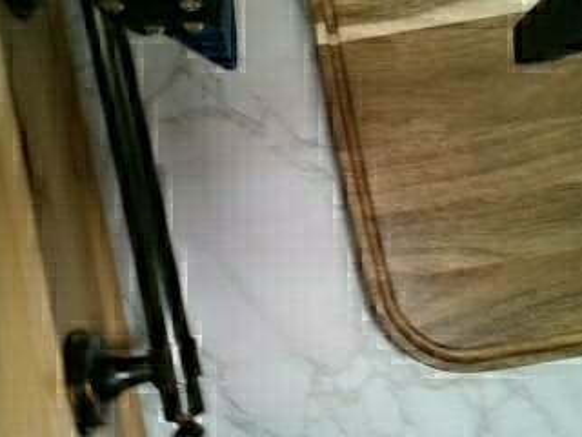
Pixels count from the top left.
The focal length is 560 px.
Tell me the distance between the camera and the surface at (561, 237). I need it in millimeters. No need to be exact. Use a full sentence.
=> In camera coordinates, the surface at (561, 237) has a depth of 368 mm.
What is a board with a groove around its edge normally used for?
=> It's normally used for cutting food on, with the groove catching juices.
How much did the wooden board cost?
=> Can't tell from the photo.
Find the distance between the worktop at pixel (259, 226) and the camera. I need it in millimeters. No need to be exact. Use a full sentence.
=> In this image, the depth of the worktop at pixel (259, 226) is roughly 375 mm.
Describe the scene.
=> A wooden board with a grooved, rounded edge lies on a white marble-patterned surface. On the left, a long dark metal bar or handle runs beside a lighter wooden edge. Dark parts, probably of the gripper, poke in at the top.
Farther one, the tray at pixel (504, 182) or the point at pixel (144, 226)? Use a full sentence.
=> Of the tray at pixel (504, 182) and the point at pixel (144, 226), the more distant from the viewpoint is the tray.
